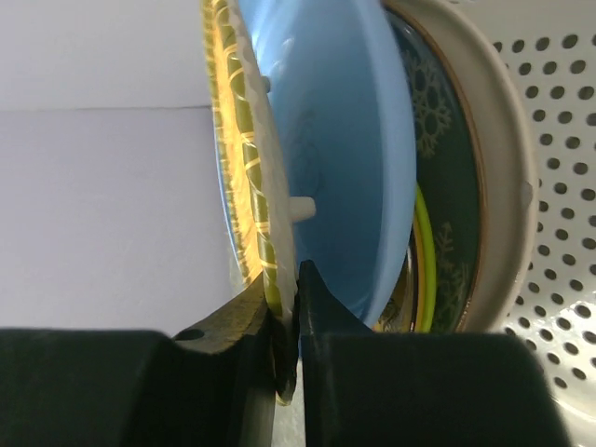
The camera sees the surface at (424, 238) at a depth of 13.9 cm.
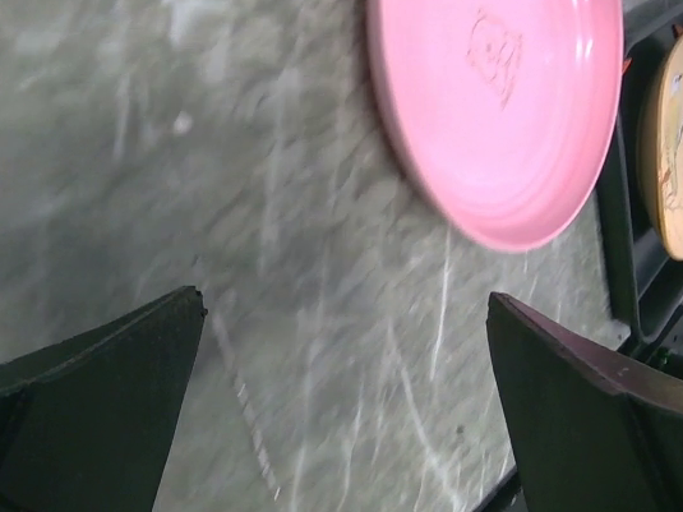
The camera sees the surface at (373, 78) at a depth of 20.9 cm.
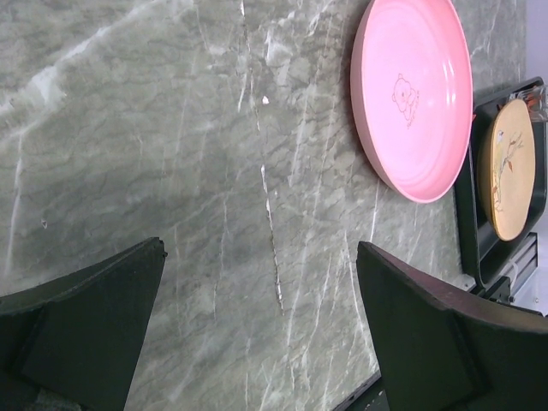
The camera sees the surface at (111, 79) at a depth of 16.0 cm.
